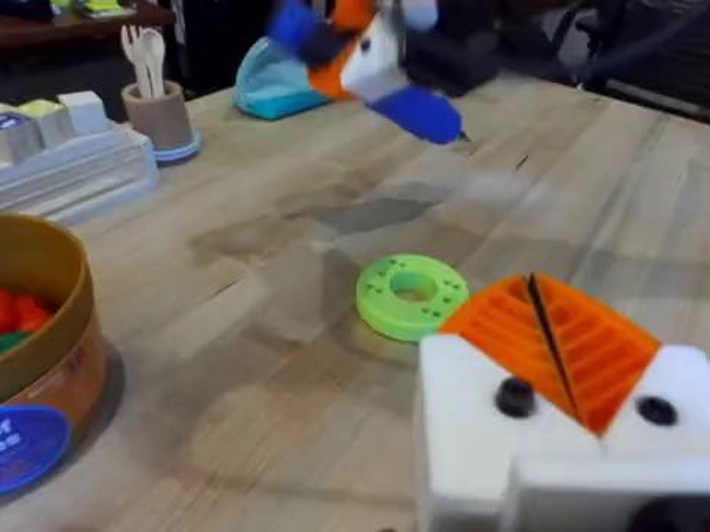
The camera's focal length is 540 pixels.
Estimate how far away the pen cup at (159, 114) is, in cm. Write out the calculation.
Real size ≈ 5.5 cm
Edge pixels: (130, 122), (185, 109)
Size in the image = sqrt((185 - 130)^2 + (122 - 109)^2) = 57 px
Distance from the camera = focal length * real size / size in the image = 540 * 5.5 / 57 = 52.1 cm
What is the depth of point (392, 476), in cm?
31.2
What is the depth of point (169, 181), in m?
0.550
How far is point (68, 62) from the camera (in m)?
2.464
